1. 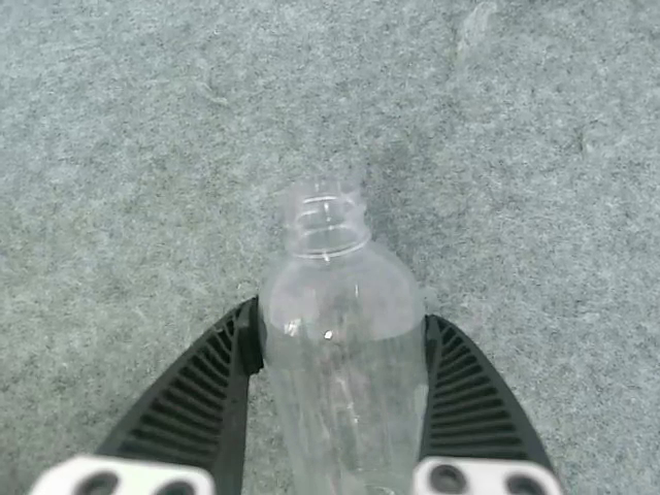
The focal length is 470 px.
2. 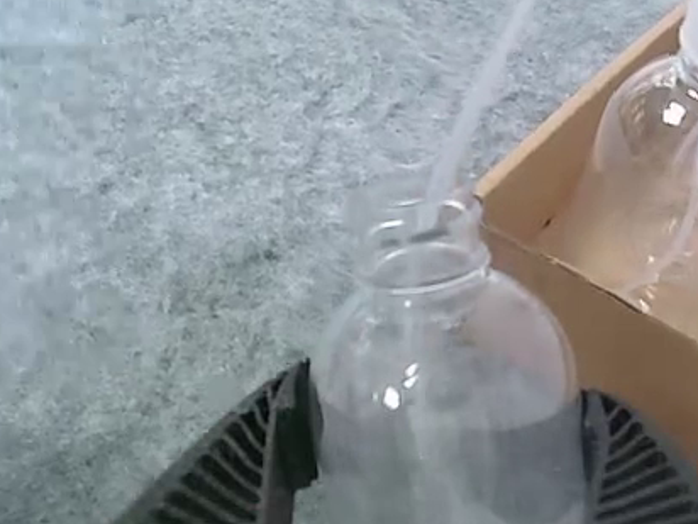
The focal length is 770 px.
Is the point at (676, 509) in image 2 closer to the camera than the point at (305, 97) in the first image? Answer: Yes
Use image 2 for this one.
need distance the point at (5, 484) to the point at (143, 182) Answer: About 11.3 centimeters
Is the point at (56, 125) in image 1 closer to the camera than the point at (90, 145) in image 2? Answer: Yes
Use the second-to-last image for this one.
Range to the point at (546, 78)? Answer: About 23.7 centimeters
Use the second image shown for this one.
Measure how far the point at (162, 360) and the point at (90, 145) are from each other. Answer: About 10.3 centimeters
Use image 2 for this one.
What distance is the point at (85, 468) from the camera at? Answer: About 21.7 centimeters
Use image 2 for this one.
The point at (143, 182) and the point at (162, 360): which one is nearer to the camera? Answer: The point at (162, 360)
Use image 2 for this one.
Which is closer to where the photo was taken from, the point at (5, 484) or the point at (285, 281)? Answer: The point at (5, 484)
